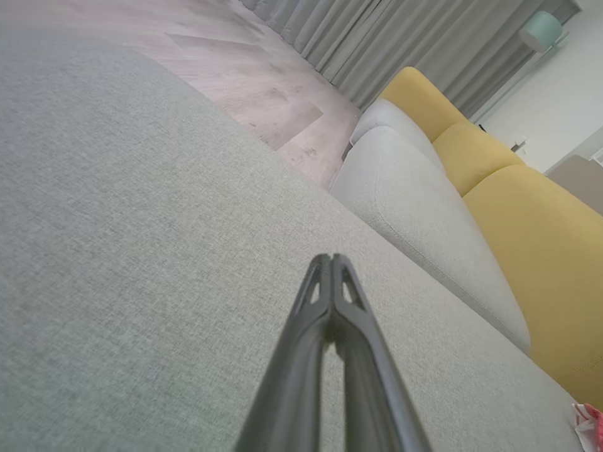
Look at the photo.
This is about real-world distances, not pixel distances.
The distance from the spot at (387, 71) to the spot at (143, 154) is 356.6 cm.
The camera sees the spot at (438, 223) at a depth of 70.8 cm.
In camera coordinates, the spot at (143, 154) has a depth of 23.9 cm.
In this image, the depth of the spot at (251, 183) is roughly 29.8 cm.
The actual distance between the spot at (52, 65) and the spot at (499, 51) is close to 381.8 cm.
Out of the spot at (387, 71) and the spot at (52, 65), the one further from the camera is the spot at (387, 71).
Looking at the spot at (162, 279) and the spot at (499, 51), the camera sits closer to the spot at (162, 279).
